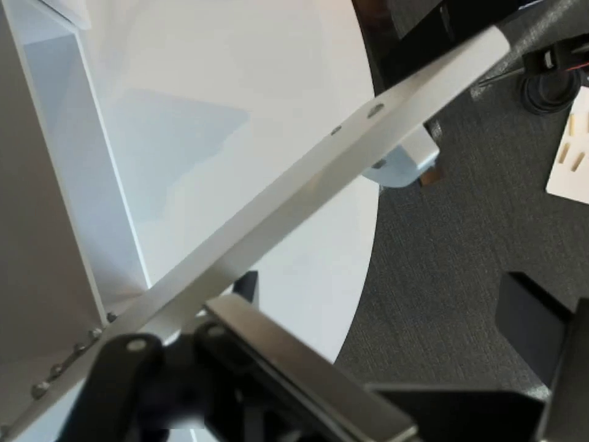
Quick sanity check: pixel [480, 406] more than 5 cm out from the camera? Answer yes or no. Yes
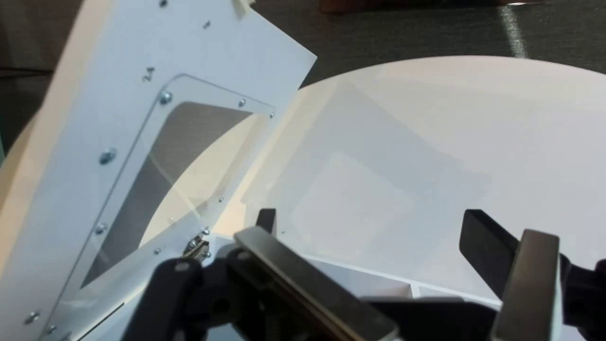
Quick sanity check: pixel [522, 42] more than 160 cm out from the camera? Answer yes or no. No
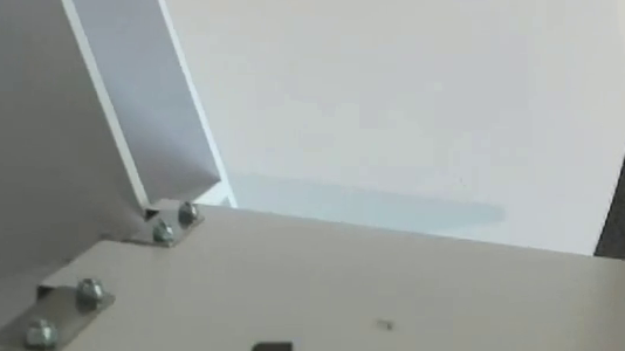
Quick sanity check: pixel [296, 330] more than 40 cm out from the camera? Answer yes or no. No
